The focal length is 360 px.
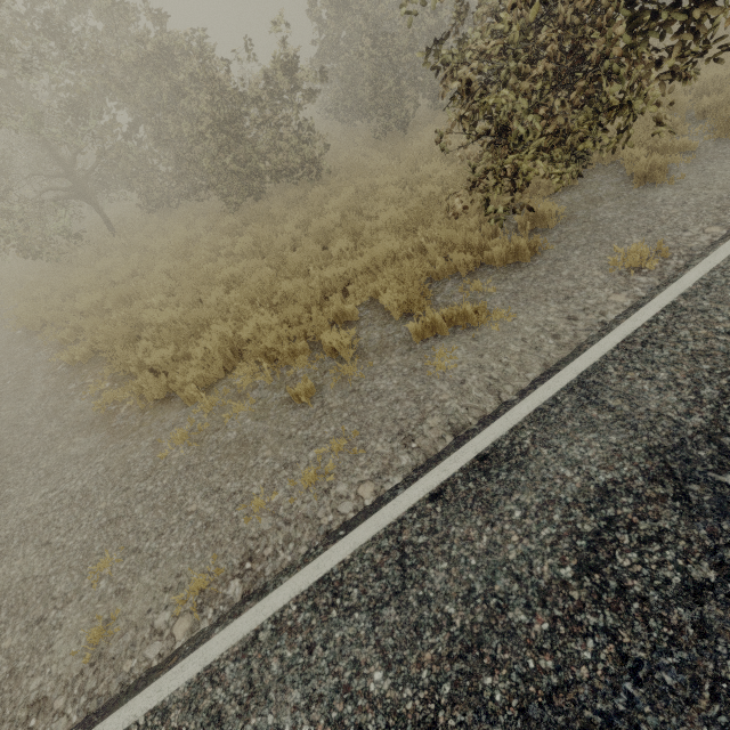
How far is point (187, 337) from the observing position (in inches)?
285

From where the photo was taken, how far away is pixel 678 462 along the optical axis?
2857 mm

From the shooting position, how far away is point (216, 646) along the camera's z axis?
2.90 meters

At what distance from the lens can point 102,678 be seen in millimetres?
3094

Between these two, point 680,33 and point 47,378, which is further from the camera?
point 47,378

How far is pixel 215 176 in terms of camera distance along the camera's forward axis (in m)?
12.3

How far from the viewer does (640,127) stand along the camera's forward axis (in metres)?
7.25

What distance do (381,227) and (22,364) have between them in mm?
9588

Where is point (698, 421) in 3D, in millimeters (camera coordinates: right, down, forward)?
(2785, 471, 3047)

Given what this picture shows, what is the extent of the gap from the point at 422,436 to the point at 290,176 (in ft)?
37.1

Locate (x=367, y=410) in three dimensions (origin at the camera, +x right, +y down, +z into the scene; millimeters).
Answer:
(35, 555, 4500)

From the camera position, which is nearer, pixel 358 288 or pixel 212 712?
pixel 212 712

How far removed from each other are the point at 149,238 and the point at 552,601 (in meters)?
15.2

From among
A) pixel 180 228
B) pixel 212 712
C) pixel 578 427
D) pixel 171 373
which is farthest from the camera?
pixel 180 228

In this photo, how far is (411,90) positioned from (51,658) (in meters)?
16.5

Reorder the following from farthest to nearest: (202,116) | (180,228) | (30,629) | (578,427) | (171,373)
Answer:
(180,228) → (202,116) → (171,373) → (30,629) → (578,427)

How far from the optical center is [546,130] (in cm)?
492

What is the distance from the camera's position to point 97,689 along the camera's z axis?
9.92ft

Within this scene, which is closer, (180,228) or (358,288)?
(358,288)

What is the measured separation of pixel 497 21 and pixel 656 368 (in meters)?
5.40

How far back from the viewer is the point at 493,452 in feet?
11.3

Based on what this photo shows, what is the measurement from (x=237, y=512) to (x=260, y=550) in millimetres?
576

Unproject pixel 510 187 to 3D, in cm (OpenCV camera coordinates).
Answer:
(217, -265, 545)
